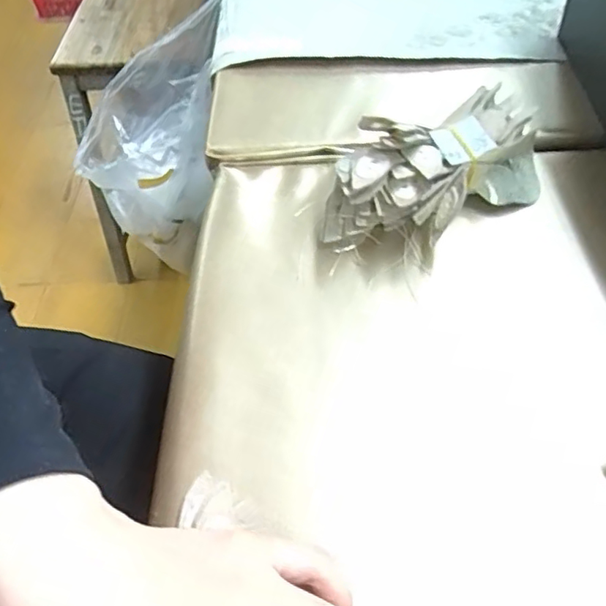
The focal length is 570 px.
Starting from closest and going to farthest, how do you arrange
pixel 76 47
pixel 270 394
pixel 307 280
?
pixel 270 394 → pixel 307 280 → pixel 76 47

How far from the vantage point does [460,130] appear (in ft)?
1.162

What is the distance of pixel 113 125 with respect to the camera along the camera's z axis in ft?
1.940

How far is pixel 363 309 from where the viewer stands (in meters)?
0.342

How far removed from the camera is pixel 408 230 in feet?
1.163

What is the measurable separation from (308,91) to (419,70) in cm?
9.0

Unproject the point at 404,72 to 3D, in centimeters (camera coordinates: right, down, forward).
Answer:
(8.0, -18.2, 45.4)

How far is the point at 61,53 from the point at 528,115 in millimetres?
826

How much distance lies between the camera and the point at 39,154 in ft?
5.316

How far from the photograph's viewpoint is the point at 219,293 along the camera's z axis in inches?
13.91

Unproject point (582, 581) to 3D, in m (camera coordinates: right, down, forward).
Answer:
(0.151, 0.150, 0.310)

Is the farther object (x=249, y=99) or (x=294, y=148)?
(x=249, y=99)

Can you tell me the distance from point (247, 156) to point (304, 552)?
0.915 ft

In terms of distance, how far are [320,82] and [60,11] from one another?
3.273 feet

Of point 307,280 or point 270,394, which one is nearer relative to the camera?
point 270,394

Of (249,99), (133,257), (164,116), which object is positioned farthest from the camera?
(133,257)

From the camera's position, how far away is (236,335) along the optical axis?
1.098 ft

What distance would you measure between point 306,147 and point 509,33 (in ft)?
0.673

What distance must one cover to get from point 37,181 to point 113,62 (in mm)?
829

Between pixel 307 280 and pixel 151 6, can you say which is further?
pixel 151 6

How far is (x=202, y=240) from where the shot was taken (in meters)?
0.378

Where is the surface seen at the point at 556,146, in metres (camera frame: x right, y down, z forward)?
(0.179, -0.111, 0.405)

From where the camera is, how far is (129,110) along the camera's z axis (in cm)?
60.3
